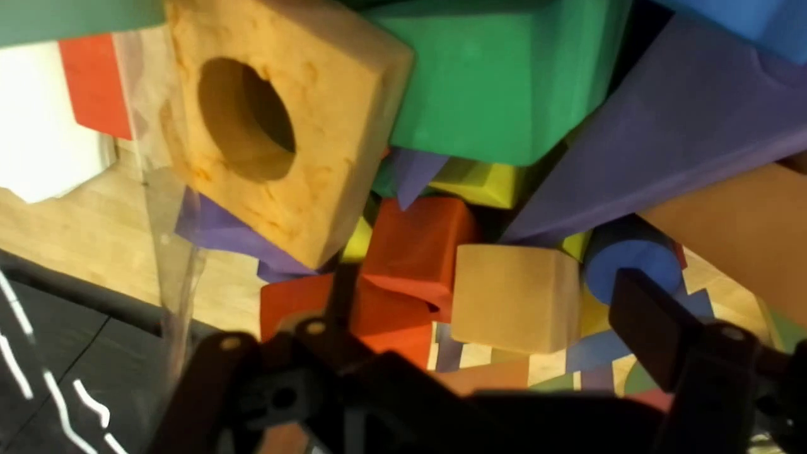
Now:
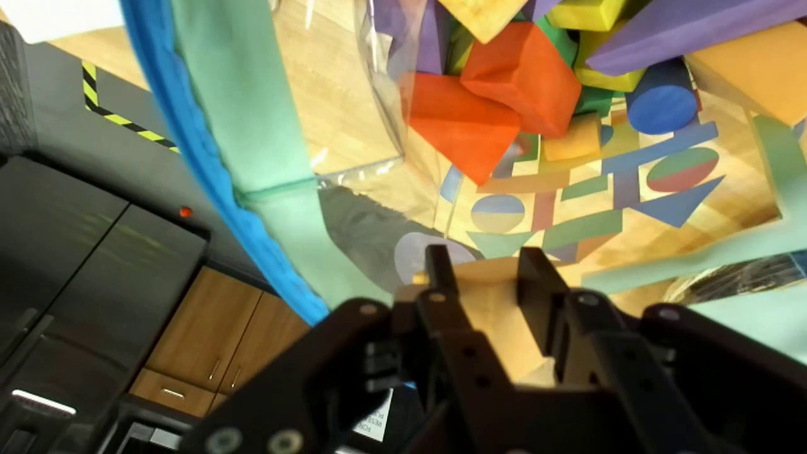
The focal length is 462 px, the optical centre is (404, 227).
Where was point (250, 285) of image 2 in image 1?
hidden
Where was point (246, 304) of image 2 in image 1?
hidden
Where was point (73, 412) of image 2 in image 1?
out of view
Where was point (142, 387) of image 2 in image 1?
out of view
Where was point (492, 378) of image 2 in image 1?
on the gripper
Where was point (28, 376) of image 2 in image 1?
out of view
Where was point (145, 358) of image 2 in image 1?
out of view
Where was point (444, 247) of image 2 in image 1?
moved
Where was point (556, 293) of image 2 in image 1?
on the gripper
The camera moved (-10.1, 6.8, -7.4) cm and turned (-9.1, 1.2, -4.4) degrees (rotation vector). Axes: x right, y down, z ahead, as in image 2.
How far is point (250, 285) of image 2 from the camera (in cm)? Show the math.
Same point in image 1: hidden, so can't triangulate
Estimated depth: about 251.3 cm
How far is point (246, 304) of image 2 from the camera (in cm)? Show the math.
Same point in image 1: hidden, so can't triangulate
Estimated depth: about 244.3 cm
